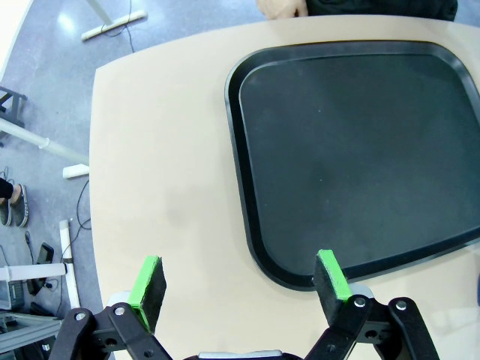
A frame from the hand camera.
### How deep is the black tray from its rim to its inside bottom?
11 mm

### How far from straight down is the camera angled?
13 deg

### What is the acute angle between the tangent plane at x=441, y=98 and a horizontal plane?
0 deg

